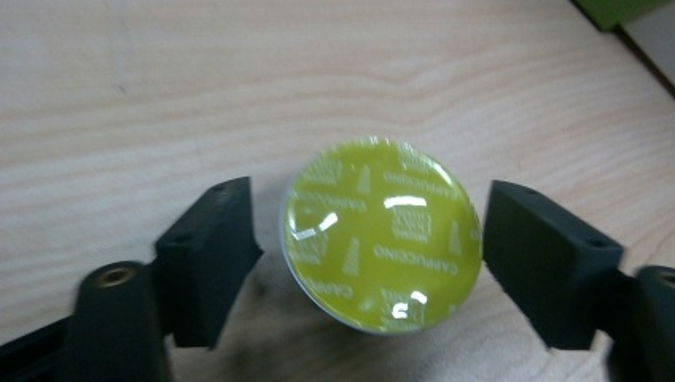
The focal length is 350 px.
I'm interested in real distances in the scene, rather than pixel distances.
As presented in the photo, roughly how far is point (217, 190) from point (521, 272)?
0.077 m

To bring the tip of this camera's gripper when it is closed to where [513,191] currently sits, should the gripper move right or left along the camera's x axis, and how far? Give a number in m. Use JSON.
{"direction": "right", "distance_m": 0.035}

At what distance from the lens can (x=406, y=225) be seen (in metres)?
0.090

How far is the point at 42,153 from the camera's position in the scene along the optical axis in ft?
0.401

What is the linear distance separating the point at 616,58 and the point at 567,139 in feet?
0.282

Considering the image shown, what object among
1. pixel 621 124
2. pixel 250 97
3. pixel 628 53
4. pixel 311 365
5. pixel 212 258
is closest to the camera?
pixel 212 258

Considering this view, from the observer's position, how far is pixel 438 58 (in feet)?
0.588

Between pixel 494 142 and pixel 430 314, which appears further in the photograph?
pixel 494 142

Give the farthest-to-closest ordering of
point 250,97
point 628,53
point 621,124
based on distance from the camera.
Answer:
point 628,53 → point 621,124 → point 250,97

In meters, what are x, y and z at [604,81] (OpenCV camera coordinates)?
(0.149, -0.061, 0.191)

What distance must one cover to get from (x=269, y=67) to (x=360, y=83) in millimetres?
43

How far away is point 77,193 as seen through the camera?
118 millimetres

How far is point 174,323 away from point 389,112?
0.402 feet

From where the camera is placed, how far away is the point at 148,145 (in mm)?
130

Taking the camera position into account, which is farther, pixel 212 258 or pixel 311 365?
pixel 311 365

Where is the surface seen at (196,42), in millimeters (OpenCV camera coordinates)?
(-65, -69, 159)

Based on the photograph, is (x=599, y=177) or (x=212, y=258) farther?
(x=599, y=177)

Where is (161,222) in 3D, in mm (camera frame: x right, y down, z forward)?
(-60, 10, 118)

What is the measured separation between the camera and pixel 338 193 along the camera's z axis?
92 millimetres

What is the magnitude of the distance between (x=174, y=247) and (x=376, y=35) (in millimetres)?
157

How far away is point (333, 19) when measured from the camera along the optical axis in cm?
18.1

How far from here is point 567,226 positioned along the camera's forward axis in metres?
0.070

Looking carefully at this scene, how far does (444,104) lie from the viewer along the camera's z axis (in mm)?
165

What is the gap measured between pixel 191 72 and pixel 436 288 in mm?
133

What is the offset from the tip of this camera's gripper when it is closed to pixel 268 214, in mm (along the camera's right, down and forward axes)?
(-35, 1, 12)

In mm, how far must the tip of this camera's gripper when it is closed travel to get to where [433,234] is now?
28

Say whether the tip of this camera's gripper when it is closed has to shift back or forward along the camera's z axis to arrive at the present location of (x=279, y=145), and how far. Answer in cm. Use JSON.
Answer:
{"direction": "forward", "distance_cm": 2.6}
